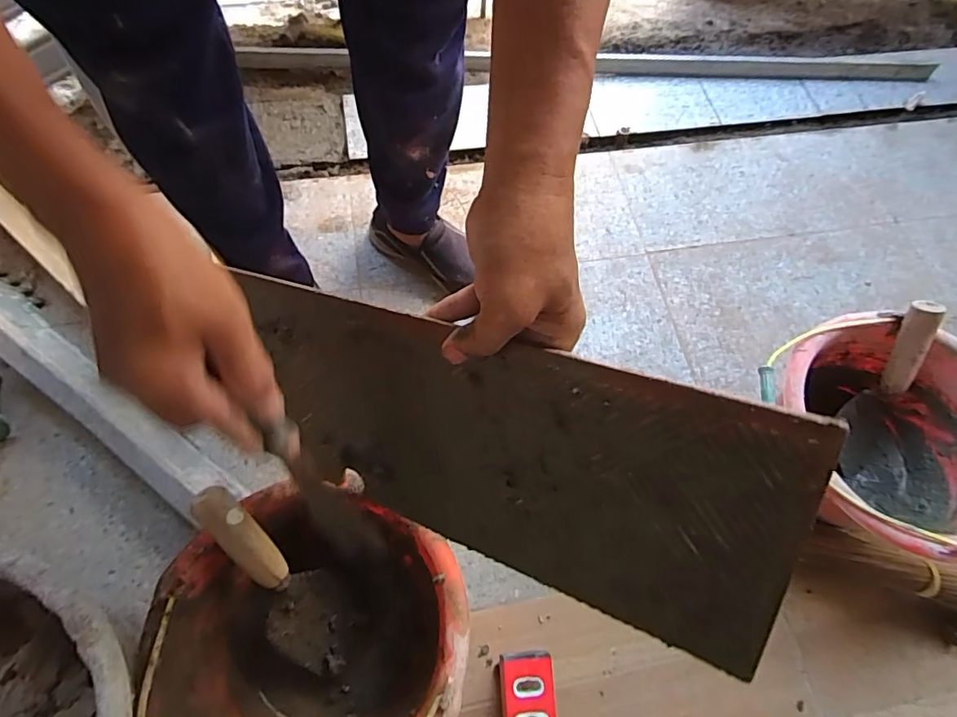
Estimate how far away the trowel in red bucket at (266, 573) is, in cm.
51.4
